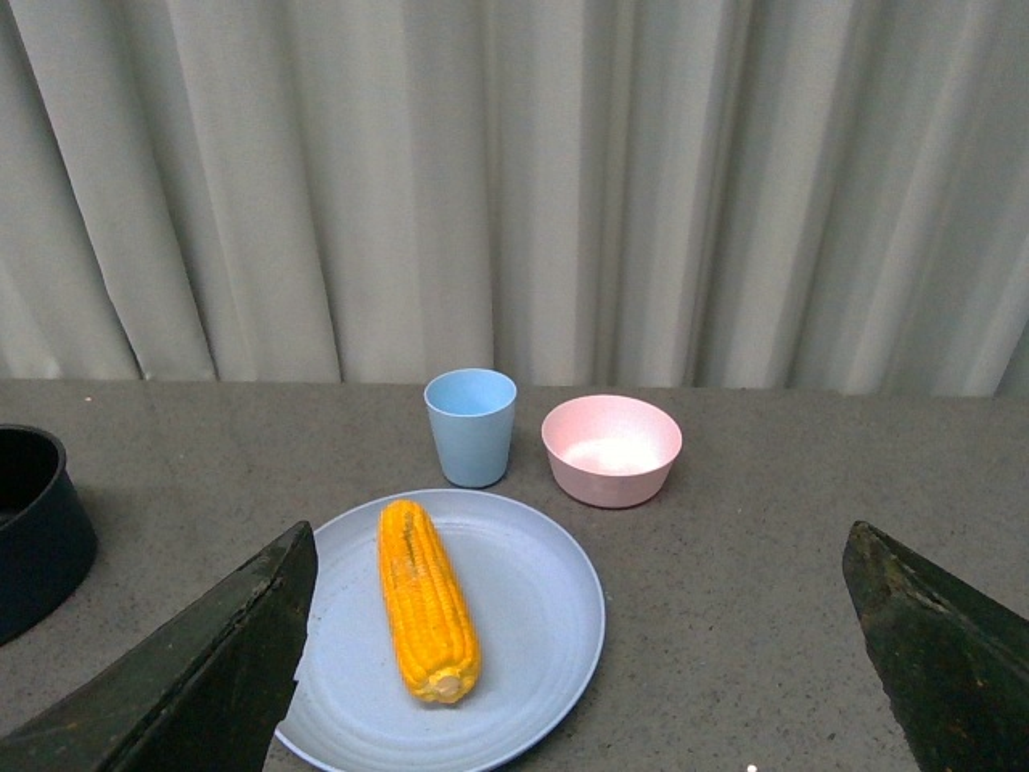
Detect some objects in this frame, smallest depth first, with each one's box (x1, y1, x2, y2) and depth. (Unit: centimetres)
- yellow corn cob: [378, 500, 481, 703], 36.3 cm
- black container: [0, 425, 96, 645], 43.4 cm
- white plate: [277, 489, 605, 772], 44.9 cm
- blue cup: [424, 368, 516, 489], 57.8 cm
- pink bowl: [542, 394, 682, 508], 59.9 cm
- gray curtain: [0, 0, 1029, 396], 61.7 cm

